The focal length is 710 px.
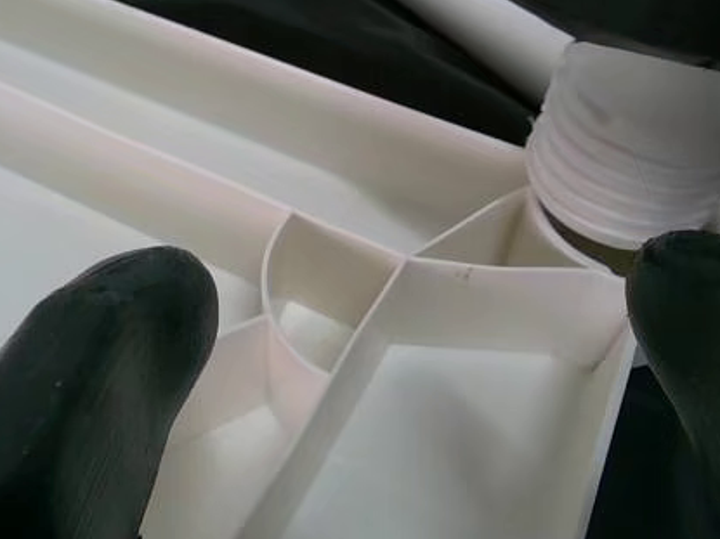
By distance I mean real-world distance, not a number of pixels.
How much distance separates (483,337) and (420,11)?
0.549 ft

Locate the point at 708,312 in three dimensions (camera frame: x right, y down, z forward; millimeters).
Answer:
(42, 5, 84)

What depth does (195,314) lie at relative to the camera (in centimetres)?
9.6

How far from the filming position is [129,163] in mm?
199

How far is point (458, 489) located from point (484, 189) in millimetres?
87

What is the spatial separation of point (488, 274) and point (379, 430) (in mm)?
45

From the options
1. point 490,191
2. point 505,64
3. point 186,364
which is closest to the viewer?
point 186,364

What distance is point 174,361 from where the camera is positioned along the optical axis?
0.090 metres

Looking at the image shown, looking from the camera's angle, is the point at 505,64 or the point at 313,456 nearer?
the point at 313,456

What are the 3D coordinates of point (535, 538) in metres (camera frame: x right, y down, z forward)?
(0.038, 0.058, 0.156)

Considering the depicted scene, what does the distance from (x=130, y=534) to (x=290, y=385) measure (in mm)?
89

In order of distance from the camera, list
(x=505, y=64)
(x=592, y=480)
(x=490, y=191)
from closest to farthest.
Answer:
(x=592, y=480) → (x=490, y=191) → (x=505, y=64)

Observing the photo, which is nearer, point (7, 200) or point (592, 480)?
point (592, 480)

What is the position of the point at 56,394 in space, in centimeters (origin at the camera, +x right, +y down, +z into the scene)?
(-2.7, 1.1, 6.3)

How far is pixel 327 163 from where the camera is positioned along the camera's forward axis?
0.229 meters

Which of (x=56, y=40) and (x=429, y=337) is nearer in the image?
(x=429, y=337)

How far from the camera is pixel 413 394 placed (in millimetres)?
177

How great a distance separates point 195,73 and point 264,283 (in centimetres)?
8.6

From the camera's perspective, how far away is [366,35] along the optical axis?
280mm

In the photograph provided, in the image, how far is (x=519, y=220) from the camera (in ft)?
0.641

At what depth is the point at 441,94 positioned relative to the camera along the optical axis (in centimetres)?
25.8

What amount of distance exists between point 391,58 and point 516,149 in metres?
0.093

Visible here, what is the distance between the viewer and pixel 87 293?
0.075m
